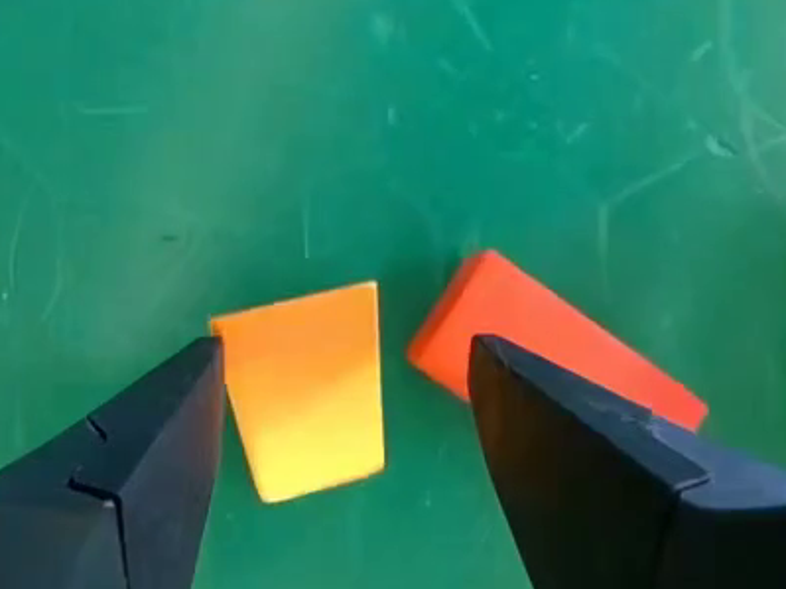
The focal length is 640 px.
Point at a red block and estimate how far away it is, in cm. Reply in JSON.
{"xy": [495, 302], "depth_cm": 13.1}
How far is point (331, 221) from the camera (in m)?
0.15
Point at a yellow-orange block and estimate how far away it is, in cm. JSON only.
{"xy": [298, 343], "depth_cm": 12.0}
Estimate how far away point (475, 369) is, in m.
0.11
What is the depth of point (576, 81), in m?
0.16
